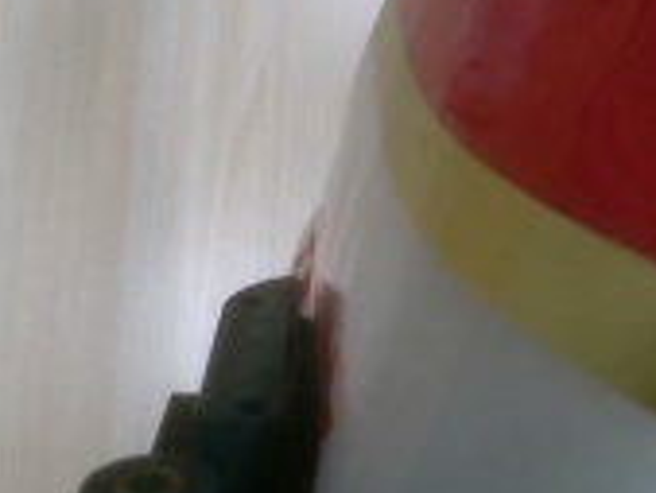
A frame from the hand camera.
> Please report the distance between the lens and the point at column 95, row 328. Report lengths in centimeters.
Approximately 24.7 cm.
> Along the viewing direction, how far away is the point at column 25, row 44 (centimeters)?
Approximately 22.8 cm.
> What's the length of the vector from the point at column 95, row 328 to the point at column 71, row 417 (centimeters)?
Approximately 2.7 cm.
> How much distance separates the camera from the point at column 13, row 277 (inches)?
Approximately 8.7 in.
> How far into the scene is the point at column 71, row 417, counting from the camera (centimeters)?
Approximately 23.7 cm.
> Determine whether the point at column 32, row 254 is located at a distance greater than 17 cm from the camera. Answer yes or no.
Yes.
